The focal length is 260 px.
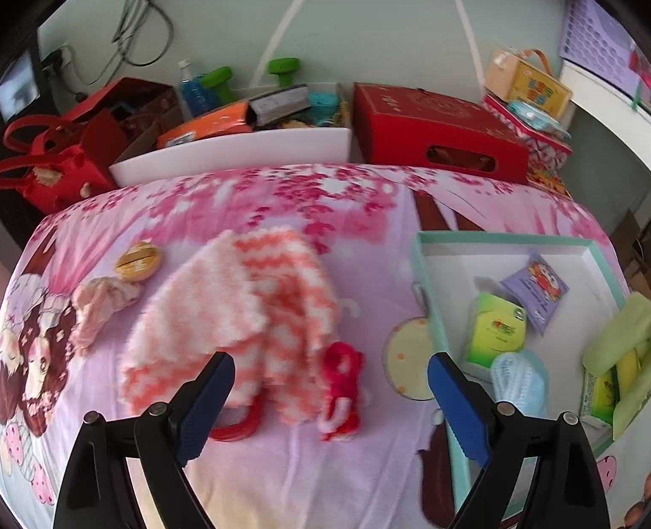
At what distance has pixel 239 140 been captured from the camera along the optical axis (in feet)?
1.043

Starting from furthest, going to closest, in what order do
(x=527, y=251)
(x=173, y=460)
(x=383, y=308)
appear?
(x=527, y=251) → (x=383, y=308) → (x=173, y=460)

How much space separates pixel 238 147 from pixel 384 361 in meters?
0.322

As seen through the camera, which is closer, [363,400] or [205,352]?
[205,352]

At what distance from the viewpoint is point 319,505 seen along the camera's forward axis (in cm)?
11.0

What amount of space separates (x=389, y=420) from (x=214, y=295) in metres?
0.136

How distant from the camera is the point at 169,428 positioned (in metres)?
0.057

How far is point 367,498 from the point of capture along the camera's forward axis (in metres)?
0.113

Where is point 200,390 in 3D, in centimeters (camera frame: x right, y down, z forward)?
(-4.4, 4.3, 7.6)

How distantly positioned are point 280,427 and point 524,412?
0.157 metres

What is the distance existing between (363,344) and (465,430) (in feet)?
0.389

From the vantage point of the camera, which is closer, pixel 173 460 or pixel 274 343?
pixel 173 460

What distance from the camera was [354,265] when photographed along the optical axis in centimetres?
22.5

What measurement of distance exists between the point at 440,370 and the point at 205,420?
0.092 m

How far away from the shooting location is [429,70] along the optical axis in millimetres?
465

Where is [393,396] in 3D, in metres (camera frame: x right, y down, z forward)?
(0.046, 0.089, 0.157)

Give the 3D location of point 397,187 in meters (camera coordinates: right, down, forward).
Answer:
(0.085, -0.092, 0.293)

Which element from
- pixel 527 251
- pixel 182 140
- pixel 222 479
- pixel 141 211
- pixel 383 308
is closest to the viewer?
pixel 222 479

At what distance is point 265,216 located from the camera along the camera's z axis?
0.860 feet

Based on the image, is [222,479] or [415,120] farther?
[415,120]

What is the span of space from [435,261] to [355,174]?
0.489ft

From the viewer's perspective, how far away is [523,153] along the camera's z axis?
365mm

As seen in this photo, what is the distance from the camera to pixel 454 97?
0.498m
